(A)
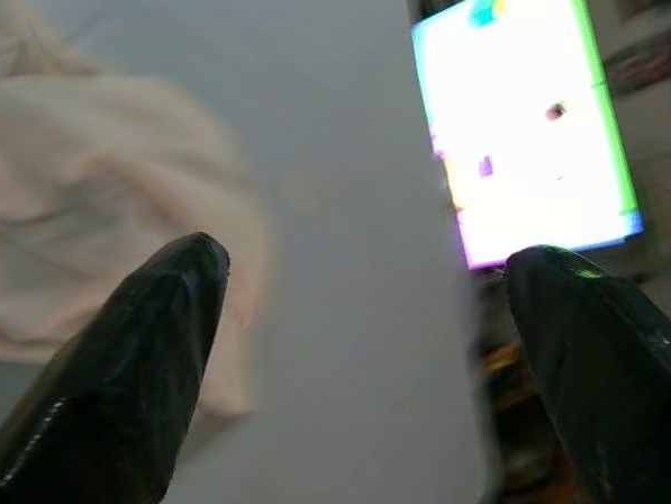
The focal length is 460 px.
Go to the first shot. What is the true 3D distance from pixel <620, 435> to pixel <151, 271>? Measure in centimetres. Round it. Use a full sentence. The segment joining pixel <620, 435> and pixel <151, 271> has a length of 8 cm.
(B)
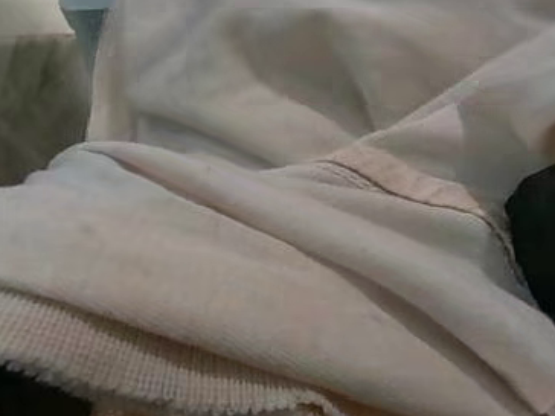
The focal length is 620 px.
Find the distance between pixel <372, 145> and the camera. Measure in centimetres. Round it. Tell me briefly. Pixel <372, 145> has a depth from the camera of 11 cm.
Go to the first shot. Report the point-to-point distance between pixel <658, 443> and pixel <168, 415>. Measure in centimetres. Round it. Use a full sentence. The direct distance between pixel <658, 443> and pixel <168, 415> works out to 7 cm.
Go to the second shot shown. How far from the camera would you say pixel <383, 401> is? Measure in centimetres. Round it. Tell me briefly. Pixel <383, 401> has a depth from the camera of 7 cm.
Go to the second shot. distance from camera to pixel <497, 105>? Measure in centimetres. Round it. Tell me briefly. By my estimate, pixel <497, 105> is 9 cm from the camera.
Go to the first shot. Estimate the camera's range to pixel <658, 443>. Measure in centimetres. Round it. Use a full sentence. Seen from the camera, pixel <658, 443> lies at a depth of 6 cm.
